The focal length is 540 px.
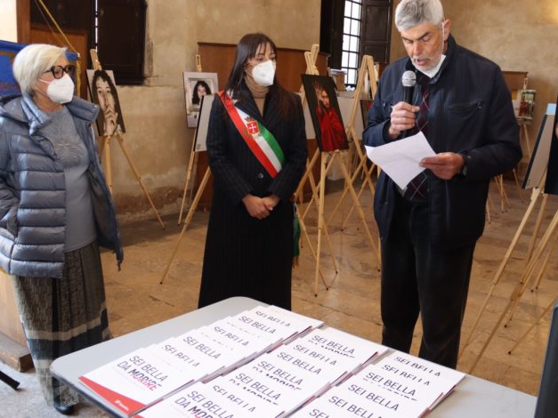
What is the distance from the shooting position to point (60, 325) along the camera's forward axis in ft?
7.98

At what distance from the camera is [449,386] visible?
107cm

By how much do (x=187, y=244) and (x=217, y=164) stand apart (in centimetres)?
270

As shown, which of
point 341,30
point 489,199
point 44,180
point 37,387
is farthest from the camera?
point 341,30

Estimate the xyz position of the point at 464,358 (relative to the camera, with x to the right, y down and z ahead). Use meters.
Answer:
(1.08, 0.88, 3.13)

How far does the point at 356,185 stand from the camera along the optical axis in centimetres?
942

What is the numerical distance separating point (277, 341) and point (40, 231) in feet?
4.67

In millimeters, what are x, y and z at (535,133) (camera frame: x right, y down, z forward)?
(5059, -1484, 10506)

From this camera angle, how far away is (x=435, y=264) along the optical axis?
194cm

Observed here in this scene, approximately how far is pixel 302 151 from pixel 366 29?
9.33 meters

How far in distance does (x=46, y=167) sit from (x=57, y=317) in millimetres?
689

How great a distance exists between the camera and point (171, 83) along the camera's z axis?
6.20m

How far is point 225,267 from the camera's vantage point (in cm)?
269

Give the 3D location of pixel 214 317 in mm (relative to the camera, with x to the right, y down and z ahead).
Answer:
(-171, 288, 1427)

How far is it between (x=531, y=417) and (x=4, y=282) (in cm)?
272

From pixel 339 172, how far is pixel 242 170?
661 centimetres

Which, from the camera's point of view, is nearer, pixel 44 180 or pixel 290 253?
pixel 44 180

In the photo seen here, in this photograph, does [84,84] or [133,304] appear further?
[84,84]

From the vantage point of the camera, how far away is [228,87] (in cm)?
260

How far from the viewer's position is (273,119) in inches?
102

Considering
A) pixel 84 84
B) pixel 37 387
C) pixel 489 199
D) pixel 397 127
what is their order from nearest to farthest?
pixel 397 127, pixel 37 387, pixel 84 84, pixel 489 199

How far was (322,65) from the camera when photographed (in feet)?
24.0

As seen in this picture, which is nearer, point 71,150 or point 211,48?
point 71,150
